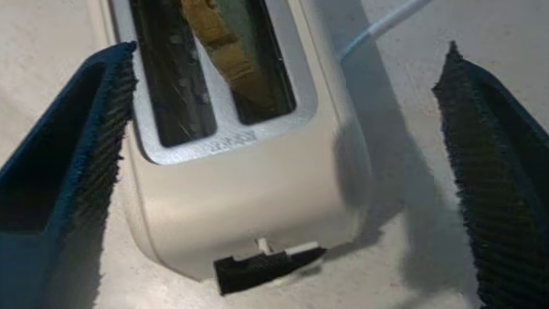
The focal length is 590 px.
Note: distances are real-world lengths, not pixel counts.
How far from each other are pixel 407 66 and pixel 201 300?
244mm

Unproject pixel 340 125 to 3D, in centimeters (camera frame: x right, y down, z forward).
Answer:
(3.2, -1.5, 30.0)

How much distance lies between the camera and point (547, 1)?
0.49 m

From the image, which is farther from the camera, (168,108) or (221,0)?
(168,108)

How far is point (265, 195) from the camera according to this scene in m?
0.29

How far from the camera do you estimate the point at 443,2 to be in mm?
491

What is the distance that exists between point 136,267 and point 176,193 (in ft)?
0.60

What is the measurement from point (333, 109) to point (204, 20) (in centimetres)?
8.5

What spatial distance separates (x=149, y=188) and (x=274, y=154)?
0.212 ft

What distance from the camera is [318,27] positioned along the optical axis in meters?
0.32

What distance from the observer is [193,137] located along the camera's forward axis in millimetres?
308

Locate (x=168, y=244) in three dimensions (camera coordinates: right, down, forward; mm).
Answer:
(-54, 44, 296)

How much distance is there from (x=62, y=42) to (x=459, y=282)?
1.168 feet

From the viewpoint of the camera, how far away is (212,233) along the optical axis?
0.970ft

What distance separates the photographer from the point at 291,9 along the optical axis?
1.048ft

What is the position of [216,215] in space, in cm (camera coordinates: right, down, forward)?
(-3.0, 2.9, 29.3)

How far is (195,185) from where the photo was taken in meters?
0.29

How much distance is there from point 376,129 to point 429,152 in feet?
0.14

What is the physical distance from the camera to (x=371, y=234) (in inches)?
17.96
